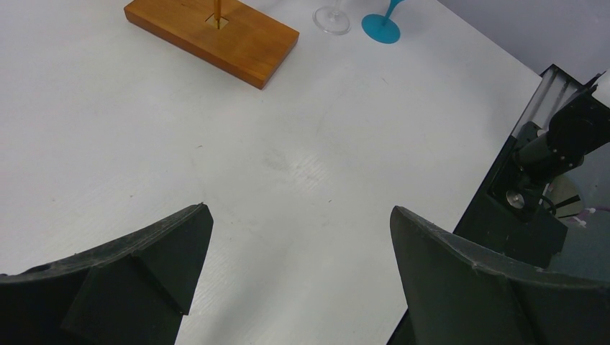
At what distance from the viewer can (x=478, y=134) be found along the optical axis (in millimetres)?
504

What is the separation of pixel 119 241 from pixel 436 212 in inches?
15.50

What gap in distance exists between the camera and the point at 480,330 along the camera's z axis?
69 millimetres

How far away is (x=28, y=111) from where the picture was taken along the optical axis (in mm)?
343

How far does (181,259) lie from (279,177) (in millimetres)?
267

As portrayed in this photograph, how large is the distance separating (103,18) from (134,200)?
0.909ft

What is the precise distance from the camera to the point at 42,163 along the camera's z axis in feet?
1.057

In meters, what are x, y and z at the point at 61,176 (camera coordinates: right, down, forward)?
(-0.258, 0.000, 0.321)

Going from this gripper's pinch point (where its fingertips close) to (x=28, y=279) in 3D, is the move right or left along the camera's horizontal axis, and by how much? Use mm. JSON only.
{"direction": "left", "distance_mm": 49}

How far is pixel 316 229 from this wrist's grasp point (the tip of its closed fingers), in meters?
0.219

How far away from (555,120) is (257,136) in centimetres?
38.8

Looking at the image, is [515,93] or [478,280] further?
[515,93]

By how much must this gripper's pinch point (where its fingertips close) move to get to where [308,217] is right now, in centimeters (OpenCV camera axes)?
(0.4, 3.2, 21.8)

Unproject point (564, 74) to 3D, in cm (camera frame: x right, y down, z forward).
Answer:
(53.9, -21.5, 65.2)

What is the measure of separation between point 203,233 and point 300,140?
0.285 meters

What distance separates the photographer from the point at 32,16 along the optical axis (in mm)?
397

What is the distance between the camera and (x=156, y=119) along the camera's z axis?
0.375 m

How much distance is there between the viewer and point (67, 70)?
376mm

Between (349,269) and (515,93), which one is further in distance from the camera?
(515,93)

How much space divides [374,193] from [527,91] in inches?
16.70

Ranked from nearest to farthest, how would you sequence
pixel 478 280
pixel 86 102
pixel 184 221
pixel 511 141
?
pixel 478 280 → pixel 184 221 → pixel 86 102 → pixel 511 141

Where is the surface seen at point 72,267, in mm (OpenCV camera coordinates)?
(-57, 22, 74)

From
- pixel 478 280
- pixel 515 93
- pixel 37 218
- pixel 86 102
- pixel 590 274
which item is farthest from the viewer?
pixel 515 93

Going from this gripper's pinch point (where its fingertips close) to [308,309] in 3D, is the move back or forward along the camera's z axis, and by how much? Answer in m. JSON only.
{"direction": "forward", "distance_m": 0.173}

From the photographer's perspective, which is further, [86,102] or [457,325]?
[86,102]

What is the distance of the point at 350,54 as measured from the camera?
512mm

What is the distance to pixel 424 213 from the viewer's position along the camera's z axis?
1.343 ft
